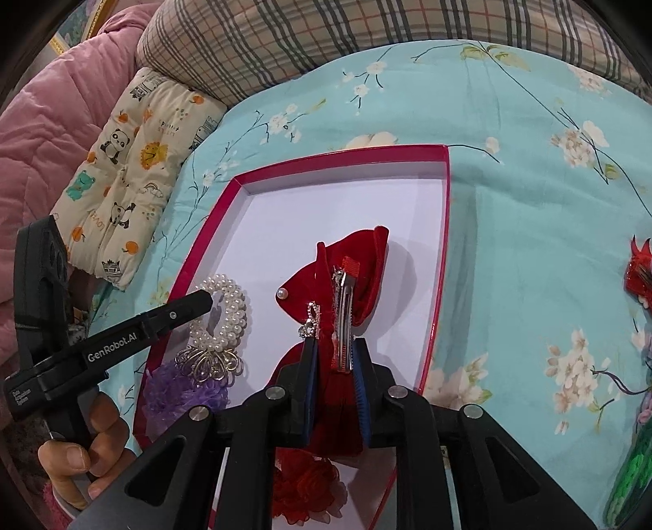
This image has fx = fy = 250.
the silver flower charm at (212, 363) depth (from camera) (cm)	16.3
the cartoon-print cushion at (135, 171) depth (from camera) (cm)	35.0
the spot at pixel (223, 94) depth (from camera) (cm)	36.3
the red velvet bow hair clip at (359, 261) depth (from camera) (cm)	13.6
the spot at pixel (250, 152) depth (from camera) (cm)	27.3
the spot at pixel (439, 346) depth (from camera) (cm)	11.7
